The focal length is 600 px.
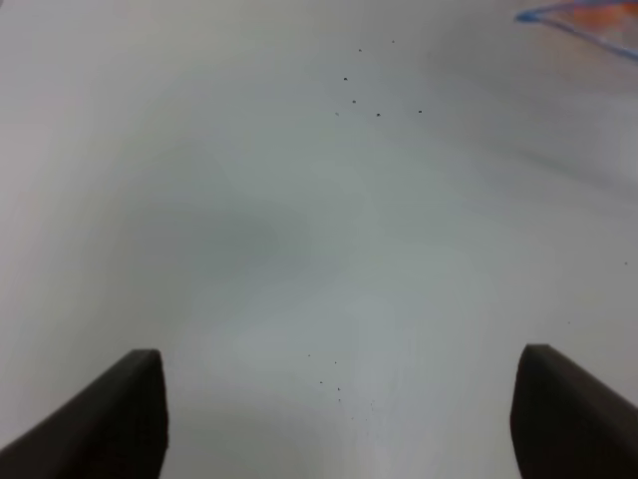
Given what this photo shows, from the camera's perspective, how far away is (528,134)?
47.4 centimetres

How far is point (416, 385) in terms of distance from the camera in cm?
37.9

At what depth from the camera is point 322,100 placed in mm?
474

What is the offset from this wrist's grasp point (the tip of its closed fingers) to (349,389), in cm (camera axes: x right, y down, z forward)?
(1.2, 6.1, 25.2)

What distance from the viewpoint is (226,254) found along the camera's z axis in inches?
16.16

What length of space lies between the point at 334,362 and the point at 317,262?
70 millimetres

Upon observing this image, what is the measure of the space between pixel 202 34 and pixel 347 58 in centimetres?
12.0

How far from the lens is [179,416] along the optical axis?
0.366 meters

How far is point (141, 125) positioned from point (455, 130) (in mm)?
239

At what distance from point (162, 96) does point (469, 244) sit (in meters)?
0.256

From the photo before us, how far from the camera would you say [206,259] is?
1.339 ft

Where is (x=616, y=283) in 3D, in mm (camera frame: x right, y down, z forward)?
(201, 28, 419)

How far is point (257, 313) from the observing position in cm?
39.4

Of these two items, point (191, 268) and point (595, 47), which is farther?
point (595, 47)

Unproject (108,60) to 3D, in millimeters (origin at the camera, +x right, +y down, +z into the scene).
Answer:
(-171, -144, 481)

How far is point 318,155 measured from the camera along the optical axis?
451 mm

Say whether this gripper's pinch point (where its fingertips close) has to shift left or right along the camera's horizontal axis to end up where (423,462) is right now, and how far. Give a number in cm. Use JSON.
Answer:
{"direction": "right", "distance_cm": 5.5}

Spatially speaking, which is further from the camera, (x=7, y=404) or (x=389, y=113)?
(x=389, y=113)

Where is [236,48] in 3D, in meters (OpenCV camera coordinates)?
(-0.071, -0.158, 0.494)

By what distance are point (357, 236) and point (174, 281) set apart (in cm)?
12.8

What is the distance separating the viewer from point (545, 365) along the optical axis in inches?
4.33

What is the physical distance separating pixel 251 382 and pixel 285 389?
0.070 ft

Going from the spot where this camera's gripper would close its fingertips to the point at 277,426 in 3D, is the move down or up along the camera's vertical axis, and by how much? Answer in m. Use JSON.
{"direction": "down", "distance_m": 0.080}

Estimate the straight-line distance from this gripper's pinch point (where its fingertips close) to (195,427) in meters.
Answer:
0.265

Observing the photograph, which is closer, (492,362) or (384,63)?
(492,362)
